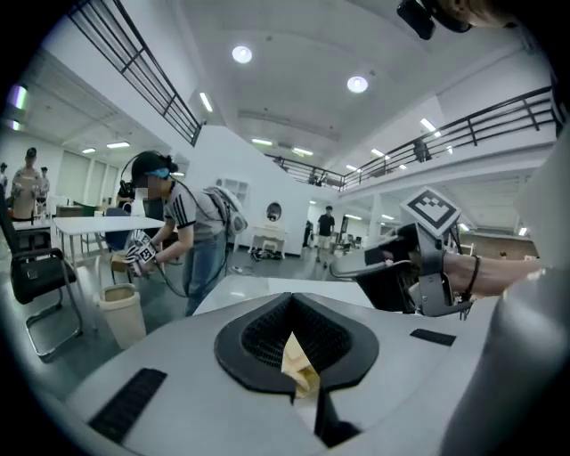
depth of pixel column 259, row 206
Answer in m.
3.854
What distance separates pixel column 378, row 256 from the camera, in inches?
5.8
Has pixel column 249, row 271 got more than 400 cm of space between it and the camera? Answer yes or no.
No.
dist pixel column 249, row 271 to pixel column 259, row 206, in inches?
80.6
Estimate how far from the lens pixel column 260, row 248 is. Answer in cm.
366.9
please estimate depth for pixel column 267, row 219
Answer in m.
3.936
